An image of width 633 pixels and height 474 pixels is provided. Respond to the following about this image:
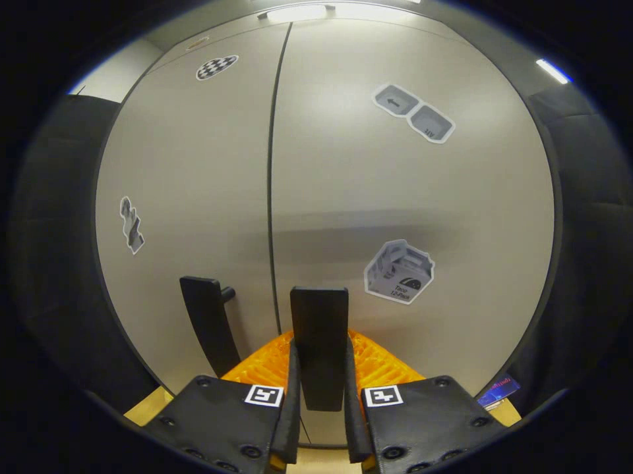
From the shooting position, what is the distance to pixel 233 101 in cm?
12.8

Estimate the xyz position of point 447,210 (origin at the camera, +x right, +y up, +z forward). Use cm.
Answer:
(8.6, 2.0, 12.0)

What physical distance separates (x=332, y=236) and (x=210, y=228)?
3.50 inches

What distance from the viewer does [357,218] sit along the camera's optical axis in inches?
5.07

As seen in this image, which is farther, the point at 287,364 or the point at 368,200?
the point at 368,200

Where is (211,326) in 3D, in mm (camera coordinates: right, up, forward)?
(-67, -64, 112)

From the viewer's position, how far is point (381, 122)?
118mm

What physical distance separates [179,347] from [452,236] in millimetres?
286

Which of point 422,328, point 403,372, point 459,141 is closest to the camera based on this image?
point 403,372

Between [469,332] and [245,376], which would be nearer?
[245,376]

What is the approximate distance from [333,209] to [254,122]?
0.309 ft

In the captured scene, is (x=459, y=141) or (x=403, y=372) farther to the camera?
(x=459, y=141)

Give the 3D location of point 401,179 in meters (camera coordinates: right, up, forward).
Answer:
(0.053, 0.042, 0.122)

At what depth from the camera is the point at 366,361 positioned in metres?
0.082

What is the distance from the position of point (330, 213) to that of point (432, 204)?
0.220 feet

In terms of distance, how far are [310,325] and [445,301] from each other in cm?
10.0

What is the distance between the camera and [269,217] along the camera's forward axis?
0.446 feet

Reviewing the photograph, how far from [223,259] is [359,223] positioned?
100mm

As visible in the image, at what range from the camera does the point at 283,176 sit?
13.1cm

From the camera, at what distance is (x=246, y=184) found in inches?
5.32

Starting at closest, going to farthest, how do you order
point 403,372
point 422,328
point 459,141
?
point 403,372 < point 459,141 < point 422,328

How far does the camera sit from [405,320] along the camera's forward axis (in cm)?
13.3

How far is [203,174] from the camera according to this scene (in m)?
0.138
